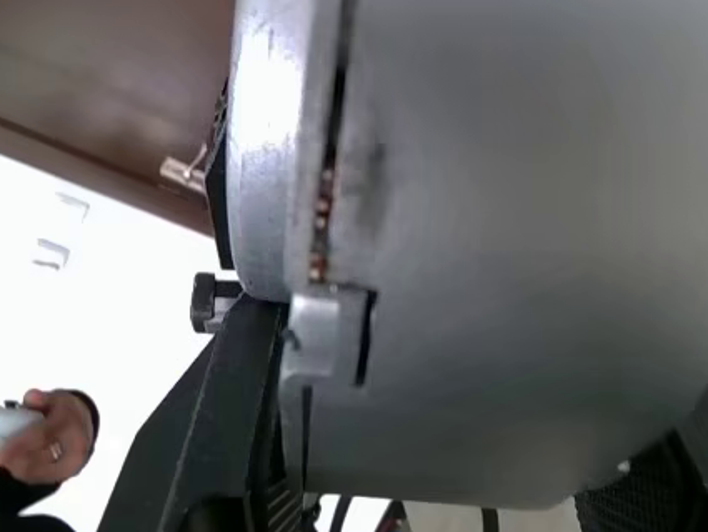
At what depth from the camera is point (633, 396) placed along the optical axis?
0.202 ft

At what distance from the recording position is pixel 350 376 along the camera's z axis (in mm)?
61

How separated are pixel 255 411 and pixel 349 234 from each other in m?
0.02

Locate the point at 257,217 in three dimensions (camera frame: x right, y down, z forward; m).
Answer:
(-0.010, -0.005, 0.069)

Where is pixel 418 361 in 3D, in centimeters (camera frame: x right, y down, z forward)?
(0.6, 0.8, 6.0)

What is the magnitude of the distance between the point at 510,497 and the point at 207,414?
35 millimetres

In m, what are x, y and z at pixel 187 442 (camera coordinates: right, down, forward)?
(-0.016, 0.017, 0.064)

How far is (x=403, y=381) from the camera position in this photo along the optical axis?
0.200ft

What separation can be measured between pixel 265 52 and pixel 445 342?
0.03 m

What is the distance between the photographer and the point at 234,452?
0.06 metres

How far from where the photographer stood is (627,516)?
0.07 meters

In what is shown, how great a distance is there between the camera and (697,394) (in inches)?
2.44

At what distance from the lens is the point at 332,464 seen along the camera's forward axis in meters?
0.07

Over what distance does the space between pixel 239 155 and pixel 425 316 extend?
25mm

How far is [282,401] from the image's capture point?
6.5cm

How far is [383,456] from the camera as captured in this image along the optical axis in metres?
0.07
